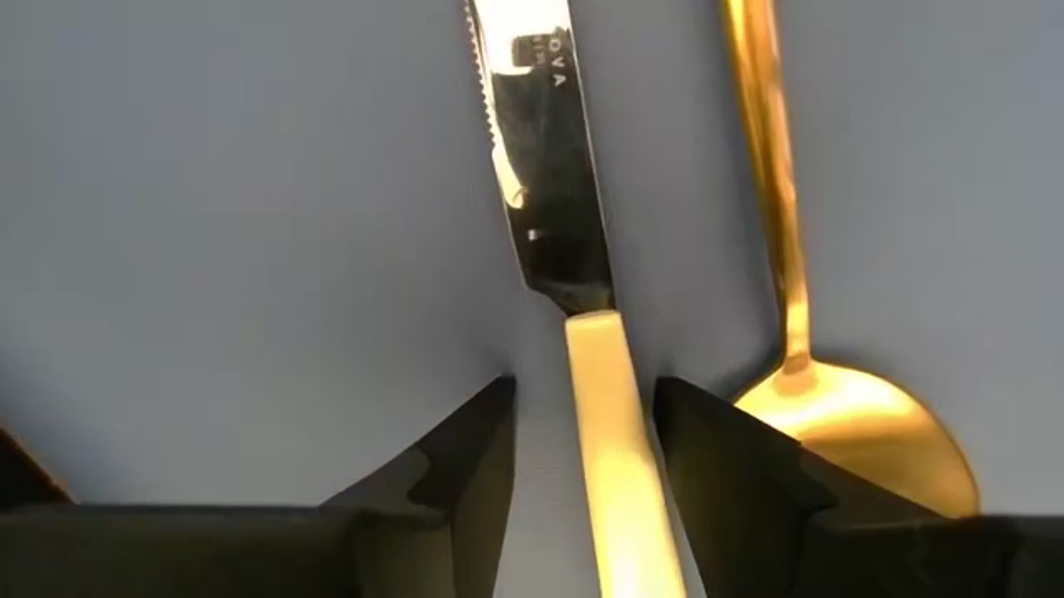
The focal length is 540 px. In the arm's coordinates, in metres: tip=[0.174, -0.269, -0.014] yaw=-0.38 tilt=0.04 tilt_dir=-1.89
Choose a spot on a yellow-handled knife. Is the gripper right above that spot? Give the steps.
Yellow-handled knife: at (574, 316)
Where the gripper would land: (586, 397)
Offset right in the picture ≈ -0.003 m
Offset up in the picture ≈ 0.016 m
Picture right, in the arm's axes = (cos(yaw), sin(yaw)) = (cos(-0.38), sin(-0.38)) = (0.929, -0.371)
Picture up, in the arm's axes = (-sin(yaw), cos(yaw)) = (0.371, 0.929)
Move = offset right · picture right + offset up · picture up = -0.003 · (0.929, -0.371) + 0.016 · (0.371, 0.929) = (0.003, 0.016) m
Target = tip + move = (0.174, -0.269) + (0.003, 0.016) = (0.177, -0.253) m
Distance to move = √(0.003² + 0.016²) = 0.016 m
Lined up (within 0.02 m)? 0.016 < 0.02, so yes
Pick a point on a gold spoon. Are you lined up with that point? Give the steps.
Gold spoon: at (798, 334)
Where the gripper would land: (586, 397)
Offset right in the picture ≈ 0.041 m
Offset up in the picture ≈ 0.014 m
Picture right, in the arm's axes = (cos(yaw), sin(yaw)) = (cos(-0.38), sin(-0.38)) = (0.929, -0.371)
Picture up, in the arm's axes = (-sin(yaw), cos(yaw)) = (0.371, 0.929)
Move = offset right · picture right + offset up · picture up = 0.041 · (0.929, -0.371) + 0.014 · (0.371, 0.929) = (0.043, -0.002) m
Target = tip + move = (0.174, -0.269) + (0.043, -0.002) = (0.217, -0.271) m
Distance to move = √(0.043² + (-0.002)²) = 0.043 m
Lined up (within 0.02 m)? 0.043 ≥ 0.02, so no
